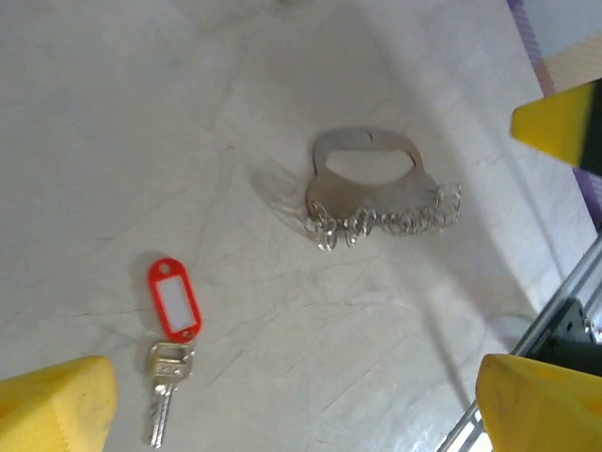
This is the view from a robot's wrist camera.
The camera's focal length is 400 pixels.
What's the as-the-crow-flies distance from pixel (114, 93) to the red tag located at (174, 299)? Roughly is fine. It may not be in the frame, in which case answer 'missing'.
12 cm

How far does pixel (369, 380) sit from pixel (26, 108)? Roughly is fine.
27 cm

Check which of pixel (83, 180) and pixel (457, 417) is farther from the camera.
pixel (457, 417)

